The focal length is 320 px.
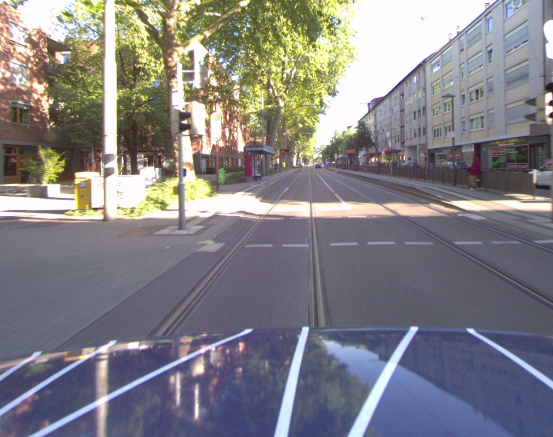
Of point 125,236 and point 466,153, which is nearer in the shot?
point 125,236

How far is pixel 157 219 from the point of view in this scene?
33.2ft

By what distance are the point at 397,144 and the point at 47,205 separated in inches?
2145

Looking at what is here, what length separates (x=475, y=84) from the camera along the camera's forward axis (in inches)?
1081

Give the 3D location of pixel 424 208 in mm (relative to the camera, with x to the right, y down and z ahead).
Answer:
(5284, -370, 10965)

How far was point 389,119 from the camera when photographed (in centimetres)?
6107

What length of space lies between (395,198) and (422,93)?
36.1 metres

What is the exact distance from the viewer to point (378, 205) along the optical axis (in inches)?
469

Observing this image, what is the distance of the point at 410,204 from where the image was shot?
1200cm

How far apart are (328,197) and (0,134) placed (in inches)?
953

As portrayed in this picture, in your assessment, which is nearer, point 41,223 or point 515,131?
point 41,223

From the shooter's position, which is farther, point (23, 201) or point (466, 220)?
point (23, 201)

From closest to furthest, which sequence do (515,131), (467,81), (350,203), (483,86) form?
1. (350,203)
2. (515,131)
3. (483,86)
4. (467,81)

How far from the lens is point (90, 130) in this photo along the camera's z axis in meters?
22.6

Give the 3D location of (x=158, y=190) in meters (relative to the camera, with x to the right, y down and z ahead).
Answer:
(-4.46, -1.14, 12.94)

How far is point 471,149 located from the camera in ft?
97.8

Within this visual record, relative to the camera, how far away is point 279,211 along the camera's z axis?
11410mm

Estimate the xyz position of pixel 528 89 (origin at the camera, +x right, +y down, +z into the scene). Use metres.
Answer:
(18.57, -9.29, 20.64)

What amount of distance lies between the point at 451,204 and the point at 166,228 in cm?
911

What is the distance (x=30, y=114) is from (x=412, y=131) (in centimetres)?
4652

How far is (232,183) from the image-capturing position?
22.5 metres

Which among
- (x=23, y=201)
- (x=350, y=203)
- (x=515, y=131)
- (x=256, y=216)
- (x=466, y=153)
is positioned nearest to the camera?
(x=256, y=216)

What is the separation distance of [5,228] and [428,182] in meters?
19.8
